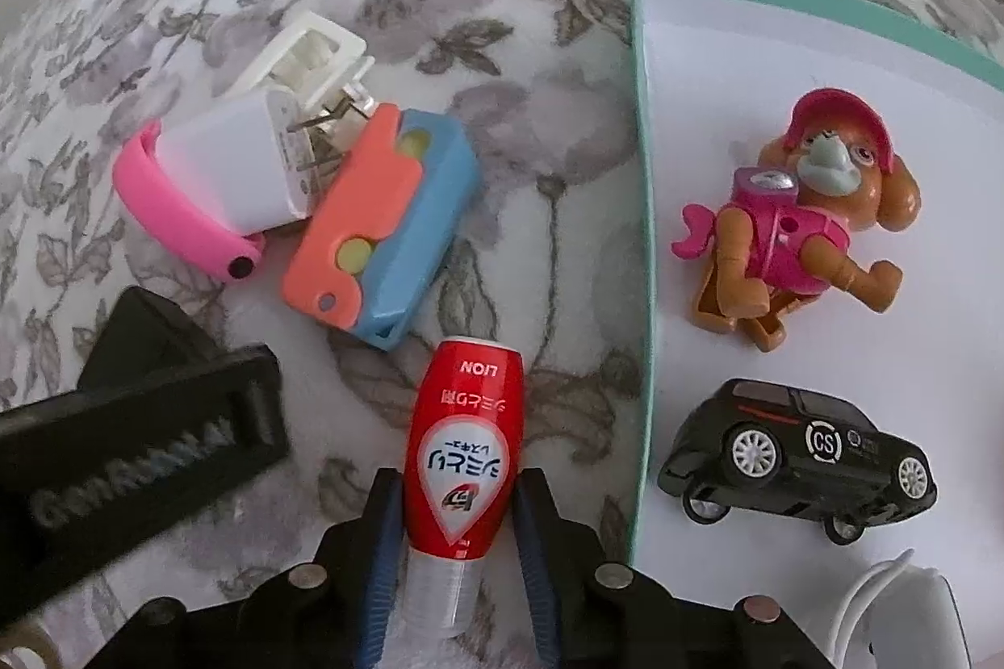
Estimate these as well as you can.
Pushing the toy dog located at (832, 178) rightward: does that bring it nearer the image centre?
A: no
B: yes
A
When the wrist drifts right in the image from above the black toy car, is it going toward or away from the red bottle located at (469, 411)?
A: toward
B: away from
B
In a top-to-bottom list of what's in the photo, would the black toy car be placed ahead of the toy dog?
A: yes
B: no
B
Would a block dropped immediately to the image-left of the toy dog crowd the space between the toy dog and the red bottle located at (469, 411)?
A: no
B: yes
B
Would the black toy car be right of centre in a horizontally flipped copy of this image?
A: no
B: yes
A
